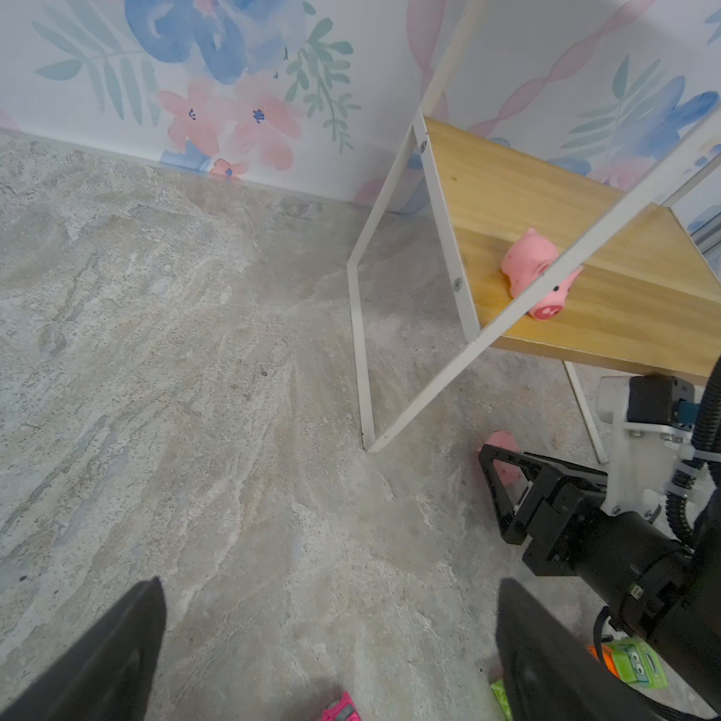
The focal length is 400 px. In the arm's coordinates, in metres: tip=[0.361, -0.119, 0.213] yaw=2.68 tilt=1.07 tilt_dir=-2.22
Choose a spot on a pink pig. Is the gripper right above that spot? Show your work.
Pink pig: pixel (530, 256)
Where the gripper would land: (221, 633)
Error right in the image ≈ 0.133 m
Error up in the image ≈ 0.169 m
Image right, in the arm's axes = (cos(yaw), sin(yaw)) = (cos(2.68), sin(2.68)) = (-0.895, 0.445)
Image up, in the arm's axes = (-sin(yaw), cos(yaw)) = (-0.445, -0.895)
Move = error right · image right + error up · image up = 0.133 · (-0.895, 0.445) + 0.169 · (-0.445, -0.895) = (-0.194, -0.092) m
Goal = tip + move = (0.361, -0.119) + (-0.194, -0.092) = (0.167, -0.211) m
Distance to move = √((-0.194)² + (-0.092)²) = 0.215 m
Lined up (within 0.02 m)? 0.215 ≥ 0.02, so no
